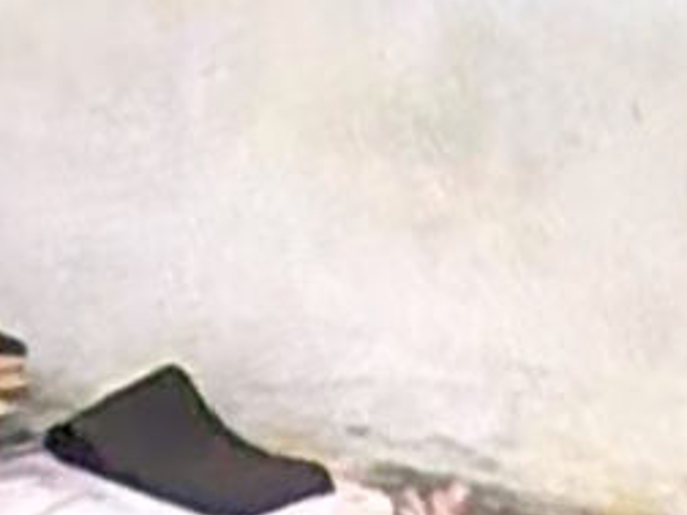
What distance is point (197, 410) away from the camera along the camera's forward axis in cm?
181.1

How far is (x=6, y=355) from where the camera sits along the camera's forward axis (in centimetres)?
175.3

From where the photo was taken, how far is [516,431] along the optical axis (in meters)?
1.835

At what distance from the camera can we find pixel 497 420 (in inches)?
72.86

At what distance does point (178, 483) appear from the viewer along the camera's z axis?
1.775 meters

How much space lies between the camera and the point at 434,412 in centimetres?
183.7

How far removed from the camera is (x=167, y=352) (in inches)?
78.67

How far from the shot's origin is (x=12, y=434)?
1.732 meters

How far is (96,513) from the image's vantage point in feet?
5.514
